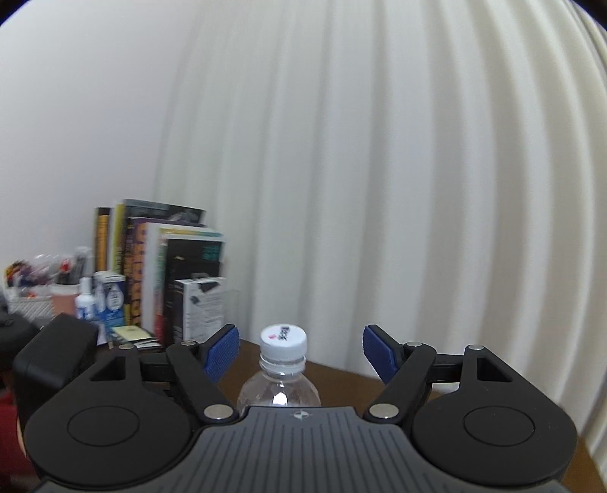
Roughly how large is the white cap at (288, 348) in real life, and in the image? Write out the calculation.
Real span ~ 2.9 cm
Edge pixels: (260, 348), (306, 349)
Apparent span = sqrt((306 - 260)**2 + (349 - 348)**2) = 46 px
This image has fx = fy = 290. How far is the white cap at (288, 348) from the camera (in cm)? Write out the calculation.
Distance from the camera = focal length * real span / apparent span = 290 * 2.9 / 46 = 18.3 cm
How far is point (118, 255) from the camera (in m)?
0.498
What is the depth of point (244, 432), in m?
0.050
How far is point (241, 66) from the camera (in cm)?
66.4
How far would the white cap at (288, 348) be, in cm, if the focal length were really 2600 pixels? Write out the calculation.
Distance from the camera = focal length * real span / apparent span = 2600 * 2.9 / 46 = 163.9 cm
